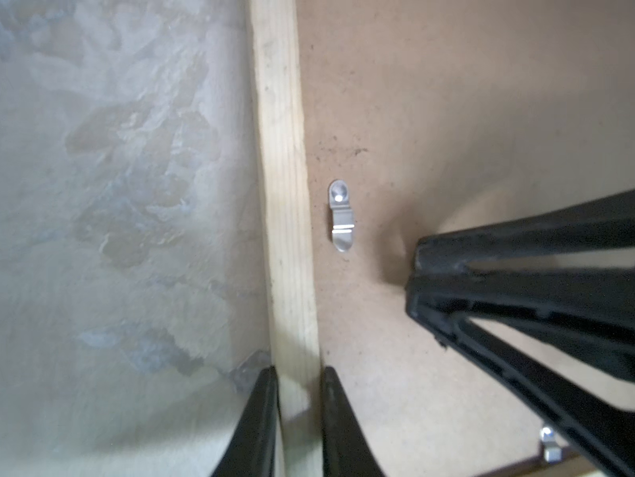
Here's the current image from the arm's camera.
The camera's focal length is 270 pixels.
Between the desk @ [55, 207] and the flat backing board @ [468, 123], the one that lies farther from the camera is the flat backing board.
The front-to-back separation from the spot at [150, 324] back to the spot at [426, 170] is 25 mm.
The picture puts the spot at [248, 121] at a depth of 96 mm.
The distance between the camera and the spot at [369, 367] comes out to 116 mm.
